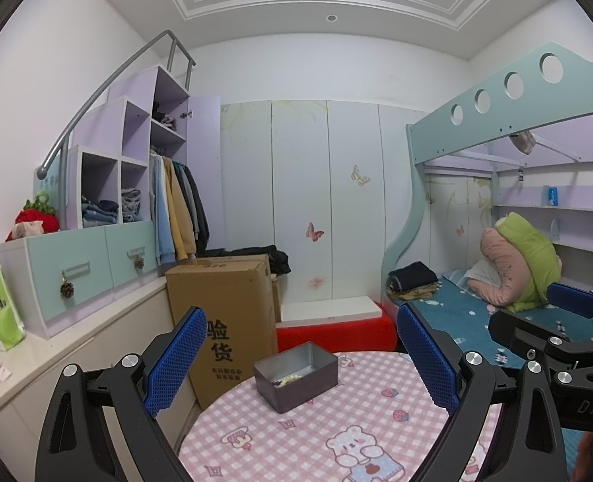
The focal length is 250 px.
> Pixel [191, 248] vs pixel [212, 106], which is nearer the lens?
pixel [191, 248]
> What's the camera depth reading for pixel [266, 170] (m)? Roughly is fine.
1.7
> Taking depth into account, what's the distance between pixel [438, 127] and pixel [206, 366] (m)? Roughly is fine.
1.9
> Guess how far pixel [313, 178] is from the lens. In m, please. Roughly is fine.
1.7
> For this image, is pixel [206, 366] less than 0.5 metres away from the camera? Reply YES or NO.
NO
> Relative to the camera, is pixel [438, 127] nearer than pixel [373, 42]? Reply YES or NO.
YES
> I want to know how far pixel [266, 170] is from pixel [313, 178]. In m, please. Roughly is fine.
0.3
